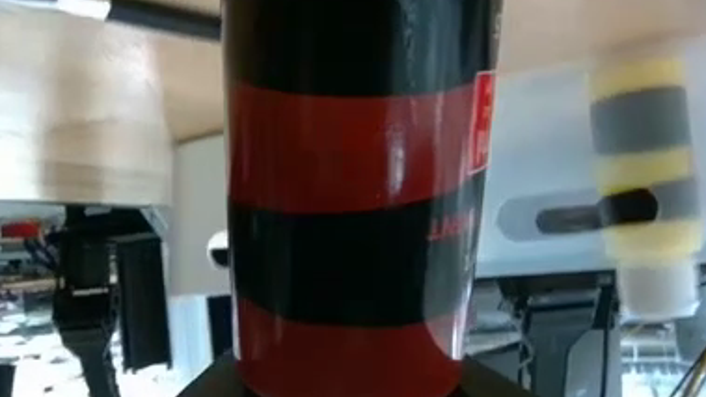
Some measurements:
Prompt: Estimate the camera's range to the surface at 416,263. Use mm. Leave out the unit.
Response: 72

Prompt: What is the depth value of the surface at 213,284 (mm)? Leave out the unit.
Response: 300

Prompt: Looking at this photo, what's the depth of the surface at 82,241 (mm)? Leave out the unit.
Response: 811

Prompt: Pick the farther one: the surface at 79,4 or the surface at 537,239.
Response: surface at 537,239

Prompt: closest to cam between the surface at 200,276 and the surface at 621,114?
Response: surface at 621,114

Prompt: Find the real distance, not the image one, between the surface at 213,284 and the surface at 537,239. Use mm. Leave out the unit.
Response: 155

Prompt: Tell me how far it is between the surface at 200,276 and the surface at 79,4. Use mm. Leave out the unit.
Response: 186

